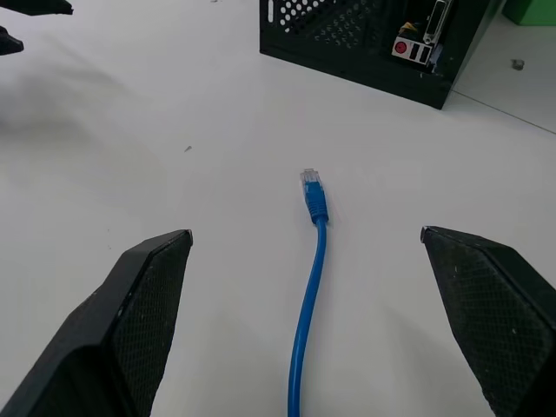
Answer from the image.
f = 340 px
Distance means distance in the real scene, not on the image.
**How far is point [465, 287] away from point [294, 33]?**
30.2 centimetres

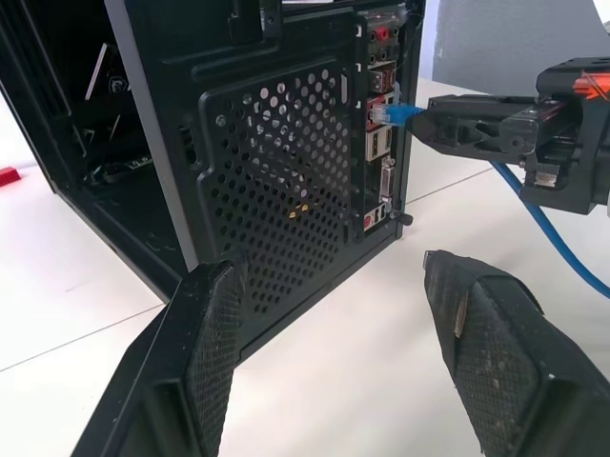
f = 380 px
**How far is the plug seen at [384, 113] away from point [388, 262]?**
12.5 centimetres

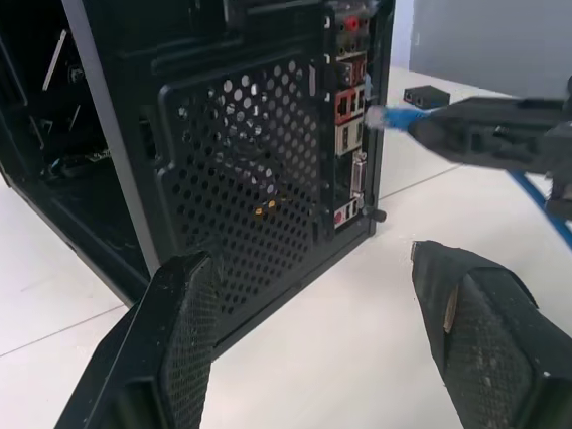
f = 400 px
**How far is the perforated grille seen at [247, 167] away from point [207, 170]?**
2.5 centimetres

